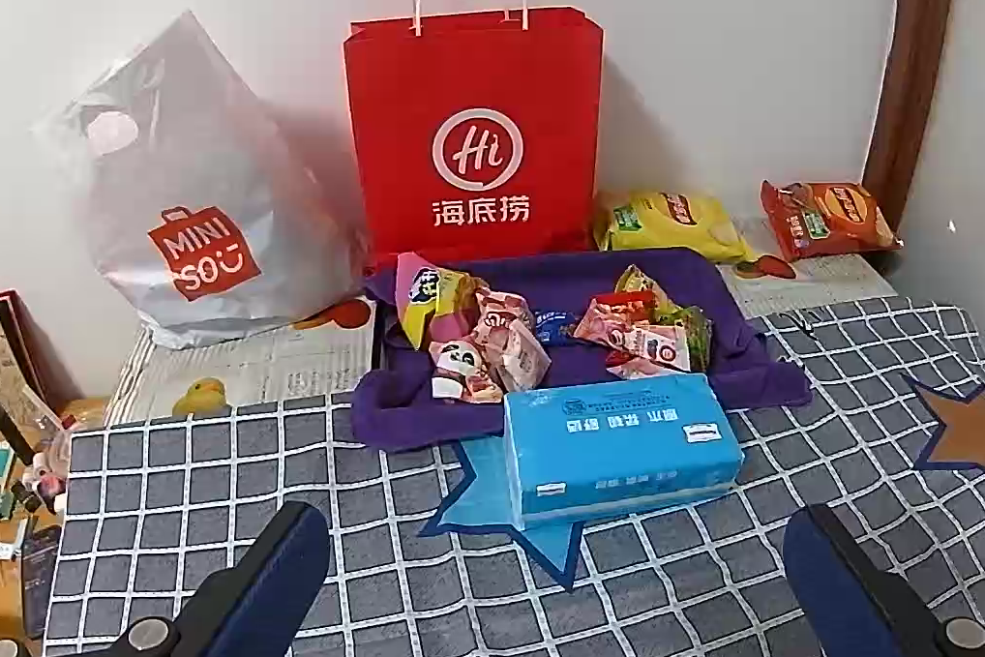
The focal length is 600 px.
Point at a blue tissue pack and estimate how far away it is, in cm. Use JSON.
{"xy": [623, 447], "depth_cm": 38.8}
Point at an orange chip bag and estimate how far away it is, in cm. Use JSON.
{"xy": [817, 220], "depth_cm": 69.5}
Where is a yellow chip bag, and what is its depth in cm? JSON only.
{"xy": [644, 220], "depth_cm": 65.0}
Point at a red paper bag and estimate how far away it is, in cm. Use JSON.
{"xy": [472, 110], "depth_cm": 50.2}
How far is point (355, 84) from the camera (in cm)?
46.1
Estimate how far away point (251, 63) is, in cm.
51.5
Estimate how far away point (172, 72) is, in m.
0.346
